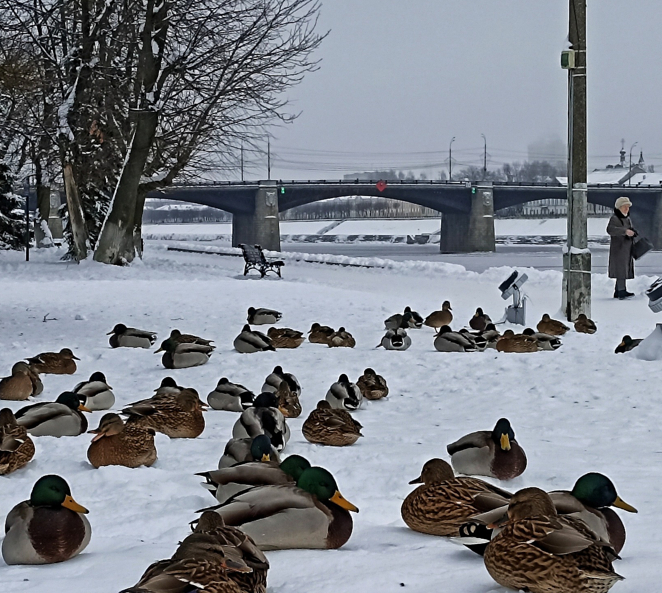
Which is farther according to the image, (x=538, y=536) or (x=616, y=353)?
(x=616, y=353)

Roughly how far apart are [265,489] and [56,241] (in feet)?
126

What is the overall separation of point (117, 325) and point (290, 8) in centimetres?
1300

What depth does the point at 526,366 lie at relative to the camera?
32.7 ft

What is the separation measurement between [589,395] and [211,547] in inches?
237

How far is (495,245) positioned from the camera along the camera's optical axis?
7370 centimetres

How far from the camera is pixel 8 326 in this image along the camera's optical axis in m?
13.0

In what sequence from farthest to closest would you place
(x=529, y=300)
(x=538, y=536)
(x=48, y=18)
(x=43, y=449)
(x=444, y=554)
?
(x=48, y=18) > (x=529, y=300) > (x=43, y=449) > (x=444, y=554) > (x=538, y=536)

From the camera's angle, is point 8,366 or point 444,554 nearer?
point 444,554

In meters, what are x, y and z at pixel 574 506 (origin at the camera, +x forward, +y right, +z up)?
(3.79, 0.94, -0.81)

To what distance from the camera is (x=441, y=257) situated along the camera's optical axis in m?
53.7

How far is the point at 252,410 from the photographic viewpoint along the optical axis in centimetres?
640

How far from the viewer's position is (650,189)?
66.1m

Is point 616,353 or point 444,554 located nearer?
point 444,554

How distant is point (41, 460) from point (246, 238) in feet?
195

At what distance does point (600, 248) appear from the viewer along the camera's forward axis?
65.9 metres

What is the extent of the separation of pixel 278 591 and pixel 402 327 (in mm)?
8498

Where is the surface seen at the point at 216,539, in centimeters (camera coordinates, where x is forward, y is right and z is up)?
(333, -39, -83)

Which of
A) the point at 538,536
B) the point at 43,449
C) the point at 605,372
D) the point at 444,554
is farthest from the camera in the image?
the point at 605,372

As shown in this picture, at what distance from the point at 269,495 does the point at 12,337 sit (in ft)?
28.7

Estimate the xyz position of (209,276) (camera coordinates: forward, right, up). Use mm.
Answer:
(24841, -3106, 510)

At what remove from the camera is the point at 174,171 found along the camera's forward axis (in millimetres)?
27228

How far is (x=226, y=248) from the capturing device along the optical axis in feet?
159
